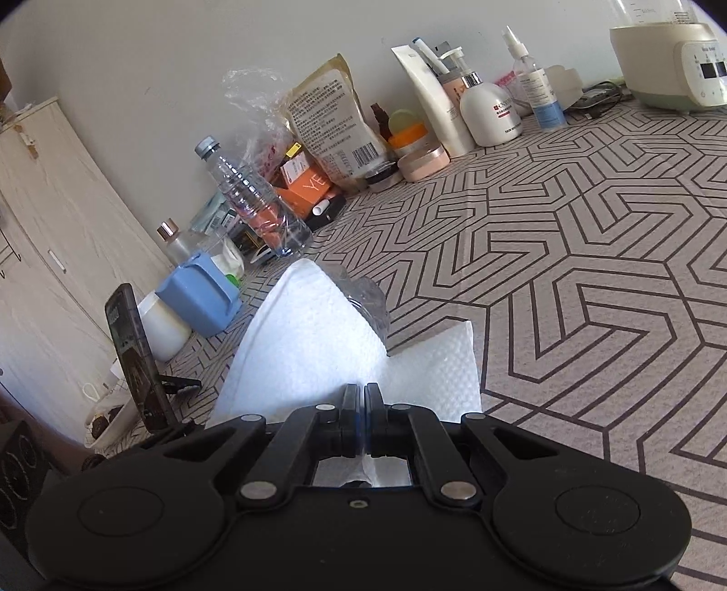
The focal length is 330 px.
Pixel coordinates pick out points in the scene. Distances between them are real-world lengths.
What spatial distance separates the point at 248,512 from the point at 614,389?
138 millimetres

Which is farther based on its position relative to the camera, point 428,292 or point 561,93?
point 561,93

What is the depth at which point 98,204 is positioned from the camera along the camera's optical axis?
862mm

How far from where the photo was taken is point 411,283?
0.258 m

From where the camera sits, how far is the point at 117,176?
0.871 m

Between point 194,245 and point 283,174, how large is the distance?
22.6cm

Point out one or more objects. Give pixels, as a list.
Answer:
- white paper towel (318, 337)

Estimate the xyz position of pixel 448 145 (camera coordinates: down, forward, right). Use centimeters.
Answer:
(-24.2, 42.4, 12.8)

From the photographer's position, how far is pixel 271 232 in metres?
0.450

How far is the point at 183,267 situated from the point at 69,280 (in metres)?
0.764

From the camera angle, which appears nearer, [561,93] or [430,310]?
[430,310]

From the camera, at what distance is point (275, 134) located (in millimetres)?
501

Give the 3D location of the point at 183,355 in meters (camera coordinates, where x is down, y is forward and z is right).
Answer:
(0.060, 0.479, -0.272)

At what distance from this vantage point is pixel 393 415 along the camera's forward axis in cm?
9.9

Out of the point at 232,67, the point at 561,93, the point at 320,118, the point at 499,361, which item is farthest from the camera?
the point at 232,67

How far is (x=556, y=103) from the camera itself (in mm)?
300

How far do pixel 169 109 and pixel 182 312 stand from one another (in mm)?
644

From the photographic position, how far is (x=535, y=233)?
21.2 centimetres
